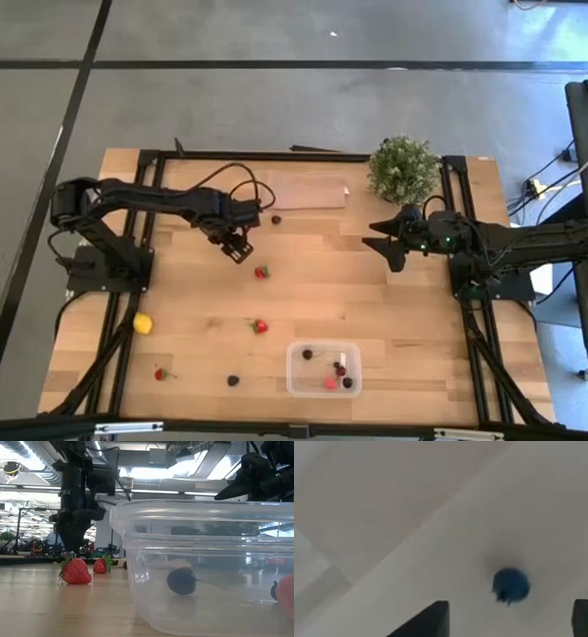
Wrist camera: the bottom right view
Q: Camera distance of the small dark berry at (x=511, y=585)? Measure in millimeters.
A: About 146 mm from the camera.
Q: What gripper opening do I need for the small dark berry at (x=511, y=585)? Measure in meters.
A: Just about 0.015 m.
